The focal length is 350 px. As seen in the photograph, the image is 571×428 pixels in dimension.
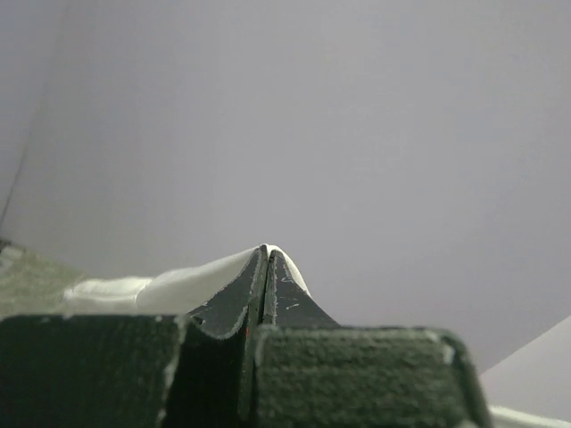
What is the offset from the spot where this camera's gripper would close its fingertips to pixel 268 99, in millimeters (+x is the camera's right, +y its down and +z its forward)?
(-18, -204, 408)

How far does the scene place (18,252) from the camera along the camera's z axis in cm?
67.4

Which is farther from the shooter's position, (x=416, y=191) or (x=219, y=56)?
(x=416, y=191)

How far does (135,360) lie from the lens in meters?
0.031

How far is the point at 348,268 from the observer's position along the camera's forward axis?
0.752 m

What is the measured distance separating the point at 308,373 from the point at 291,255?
701 millimetres

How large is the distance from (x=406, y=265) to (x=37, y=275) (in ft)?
2.428

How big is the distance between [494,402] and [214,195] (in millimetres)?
883

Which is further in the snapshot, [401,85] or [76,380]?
[401,85]

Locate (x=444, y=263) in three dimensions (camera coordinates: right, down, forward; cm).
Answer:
(34.7, 10.2, 75.1)

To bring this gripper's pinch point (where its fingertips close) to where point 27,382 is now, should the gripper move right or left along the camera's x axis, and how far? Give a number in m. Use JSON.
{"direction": "left", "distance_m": 0.017}

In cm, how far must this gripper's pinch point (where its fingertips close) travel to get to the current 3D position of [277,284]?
4.7

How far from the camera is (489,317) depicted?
84.4 cm

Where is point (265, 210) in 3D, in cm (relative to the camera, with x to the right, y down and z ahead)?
(-3.6, -1.0, 67.3)

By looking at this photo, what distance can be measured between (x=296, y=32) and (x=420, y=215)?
0.408 metres

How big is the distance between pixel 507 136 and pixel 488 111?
0.209 feet

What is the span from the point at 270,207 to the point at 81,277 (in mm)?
418

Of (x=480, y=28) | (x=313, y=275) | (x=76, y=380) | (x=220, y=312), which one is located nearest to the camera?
(x=76, y=380)

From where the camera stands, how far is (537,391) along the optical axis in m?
0.822

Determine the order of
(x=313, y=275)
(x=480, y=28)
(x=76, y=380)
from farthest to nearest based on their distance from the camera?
(x=313, y=275), (x=480, y=28), (x=76, y=380)

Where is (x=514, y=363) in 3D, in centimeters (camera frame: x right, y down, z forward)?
(59.7, 38.2, 89.6)

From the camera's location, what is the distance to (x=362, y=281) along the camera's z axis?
0.771 metres

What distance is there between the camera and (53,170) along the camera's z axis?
2.033 ft

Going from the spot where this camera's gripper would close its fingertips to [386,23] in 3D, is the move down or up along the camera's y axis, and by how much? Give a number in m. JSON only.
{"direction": "up", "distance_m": 0.287}

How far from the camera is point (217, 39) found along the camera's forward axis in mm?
508

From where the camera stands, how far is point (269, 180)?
2.100 feet

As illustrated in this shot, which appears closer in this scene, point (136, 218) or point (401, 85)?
point (401, 85)
